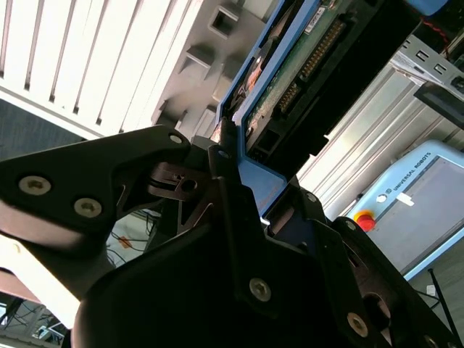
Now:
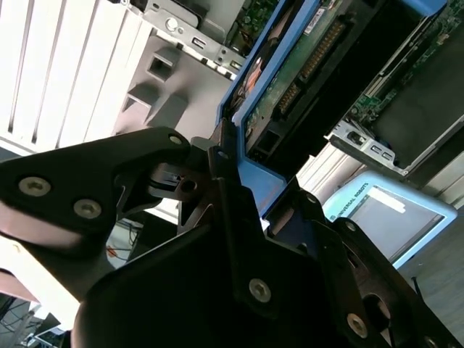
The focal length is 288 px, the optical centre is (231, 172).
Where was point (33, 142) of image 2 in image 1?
[75, 112]
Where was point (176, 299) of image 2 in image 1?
on the gripper
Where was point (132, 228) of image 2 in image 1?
[149, 217]
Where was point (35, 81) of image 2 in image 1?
[81, 44]
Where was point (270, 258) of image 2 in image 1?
on the gripper
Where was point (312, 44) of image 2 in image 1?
moved
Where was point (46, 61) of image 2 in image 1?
[95, 20]
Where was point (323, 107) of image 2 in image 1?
moved
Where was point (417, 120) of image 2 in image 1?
out of view
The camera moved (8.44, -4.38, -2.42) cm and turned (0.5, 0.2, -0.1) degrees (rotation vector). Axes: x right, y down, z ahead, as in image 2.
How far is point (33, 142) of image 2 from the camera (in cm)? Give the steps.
Match in image 1: (75, 112)
Lens distortion: small
Without the rotation = (75, 112) rotated by (-0.5, -0.2, 0.1) degrees = (74, 114)
Parallax in x = 74 - 33 = 41 px
Pixels from centre = 74 - 231 = -157 px
Depth = (focal length * move right - pixels from centre * move ahead) / parallax = (288 * 8.44 - (-157) * (-2.42)) / 41 = (2430.72 - 379.94) / 41 = 2050.78 / 41 = 50.0 cm
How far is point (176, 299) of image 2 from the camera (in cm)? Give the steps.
Match in image 1: it moves with the camera, so can't triangulate
Depth: about 6.1 cm
